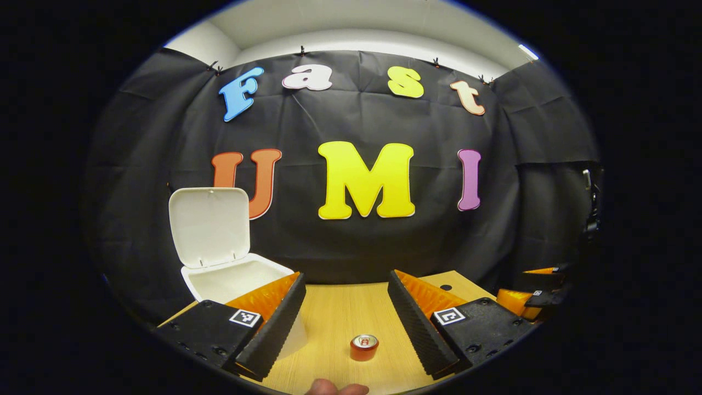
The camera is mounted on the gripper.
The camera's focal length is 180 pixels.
Of the two, the spot at (222, 237) and the spot at (392, 77), the farther is the spot at (392, 77).
The spot at (392, 77) and the spot at (399, 199) sit about 26.3 inches from each other.
A string stretched from the spot at (222, 237) to the spot at (356, 132) would measure 23.4 inches.
Looking at the spot at (356, 132) and the spot at (227, 218), the camera sits closer to the spot at (227, 218).
From where the picture was taken, the spot at (399, 199) is about 25.2 inches away.
The spot at (414, 81) is at a depth of 24.7 inches.
The estimated depth of the spot at (393, 91) from the camera is 24.6 inches.
